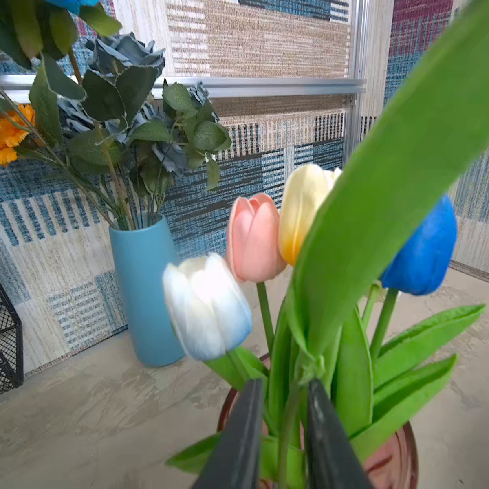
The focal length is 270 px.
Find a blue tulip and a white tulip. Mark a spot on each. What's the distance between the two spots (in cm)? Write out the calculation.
Blue tulip: at (416, 272), depth ~ 10.9 cm
White tulip: at (206, 302), depth ~ 11.3 cm
Difference across the image ~ 8.6 cm
Depth difference = 11.3 - 10.9 = 0.4 cm
Total distance = sqrt(difference across the image**2 + depth difference**2) = sqrt(8.6**2 + 0.4**2) = 8.6 cm
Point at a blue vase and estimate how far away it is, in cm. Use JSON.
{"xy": [144, 248], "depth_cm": 36.1}
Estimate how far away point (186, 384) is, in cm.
40.9
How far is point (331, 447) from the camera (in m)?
0.065
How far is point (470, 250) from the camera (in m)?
0.668
